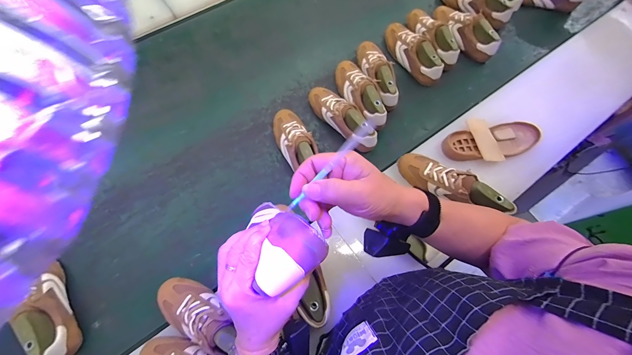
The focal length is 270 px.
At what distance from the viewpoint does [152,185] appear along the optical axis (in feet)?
2.416

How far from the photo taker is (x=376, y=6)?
3.535ft

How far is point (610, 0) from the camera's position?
1.066 meters

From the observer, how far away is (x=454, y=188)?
0.610 metres

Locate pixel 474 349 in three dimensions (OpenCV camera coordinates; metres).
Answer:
(0.124, 0.134, 0.215)

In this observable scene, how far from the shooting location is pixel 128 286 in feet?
2.076

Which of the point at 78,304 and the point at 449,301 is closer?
the point at 449,301

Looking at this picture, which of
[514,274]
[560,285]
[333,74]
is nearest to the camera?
[560,285]

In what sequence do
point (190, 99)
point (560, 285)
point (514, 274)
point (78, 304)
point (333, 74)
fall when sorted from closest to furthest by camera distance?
point (560, 285), point (514, 274), point (78, 304), point (190, 99), point (333, 74)

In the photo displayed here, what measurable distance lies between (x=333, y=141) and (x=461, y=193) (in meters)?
0.371

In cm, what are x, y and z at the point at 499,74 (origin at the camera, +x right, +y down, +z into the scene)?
(61.0, -34.5, 91.6)

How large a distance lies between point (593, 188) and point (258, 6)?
4.109ft

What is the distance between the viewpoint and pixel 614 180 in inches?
30.54

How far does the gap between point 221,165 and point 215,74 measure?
1.062 ft

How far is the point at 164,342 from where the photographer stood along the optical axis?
522 mm

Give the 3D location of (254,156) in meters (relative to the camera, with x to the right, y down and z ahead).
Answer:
(-0.175, -0.061, 0.780)

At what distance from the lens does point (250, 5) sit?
3.448ft

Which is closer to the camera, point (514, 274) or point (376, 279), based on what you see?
point (514, 274)

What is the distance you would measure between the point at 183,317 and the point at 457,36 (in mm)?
1127

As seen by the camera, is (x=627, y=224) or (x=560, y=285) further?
(x=627, y=224)

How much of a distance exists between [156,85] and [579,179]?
128.9 centimetres

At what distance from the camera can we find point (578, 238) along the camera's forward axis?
30.4 centimetres

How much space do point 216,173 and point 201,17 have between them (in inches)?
25.22
